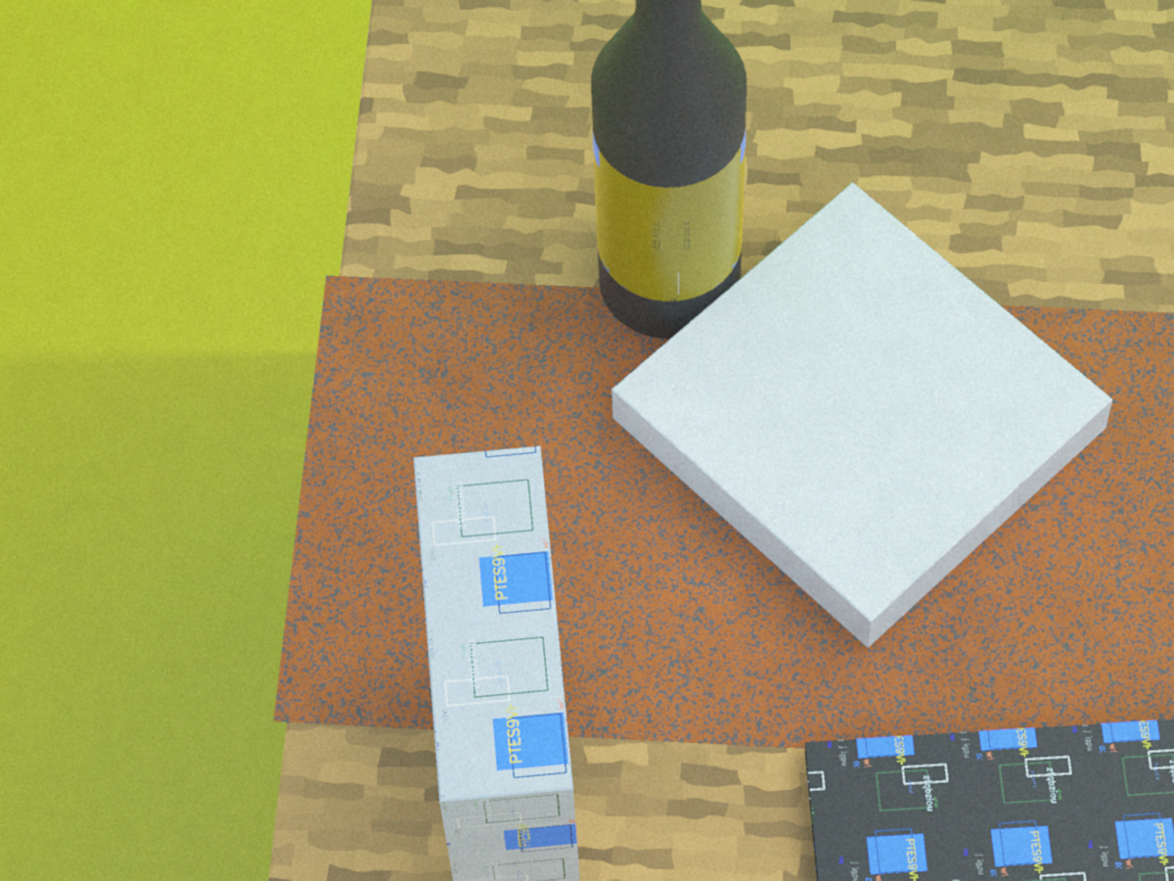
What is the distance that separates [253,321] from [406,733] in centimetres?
98.2

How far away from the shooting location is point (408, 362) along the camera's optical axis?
1751 mm

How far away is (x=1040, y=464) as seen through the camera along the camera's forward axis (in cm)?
167.7

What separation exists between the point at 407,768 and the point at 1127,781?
35.4cm

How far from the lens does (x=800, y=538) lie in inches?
65.37

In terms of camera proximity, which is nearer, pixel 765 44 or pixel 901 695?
pixel 901 695

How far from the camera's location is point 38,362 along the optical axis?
101.43 inches

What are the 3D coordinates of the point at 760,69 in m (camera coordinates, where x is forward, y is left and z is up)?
(1.832, -0.096, 0.205)

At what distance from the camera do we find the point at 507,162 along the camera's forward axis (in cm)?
180.8

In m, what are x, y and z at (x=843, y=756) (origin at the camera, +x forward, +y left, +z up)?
(1.627, -0.126, -0.155)

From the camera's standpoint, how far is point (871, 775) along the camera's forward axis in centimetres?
162.2

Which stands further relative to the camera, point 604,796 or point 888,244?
point 888,244

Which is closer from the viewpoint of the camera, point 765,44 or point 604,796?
point 604,796

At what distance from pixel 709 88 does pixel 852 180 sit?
23.8 cm

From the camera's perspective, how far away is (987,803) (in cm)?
161.4

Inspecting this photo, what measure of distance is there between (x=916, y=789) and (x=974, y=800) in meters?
0.029

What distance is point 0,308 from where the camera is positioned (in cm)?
260.0

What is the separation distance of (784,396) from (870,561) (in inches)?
4.03

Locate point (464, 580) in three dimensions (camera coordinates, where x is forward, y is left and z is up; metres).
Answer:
(1.443, 0.054, -0.061)

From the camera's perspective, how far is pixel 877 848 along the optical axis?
5.263 feet

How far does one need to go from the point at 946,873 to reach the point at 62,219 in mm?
1256
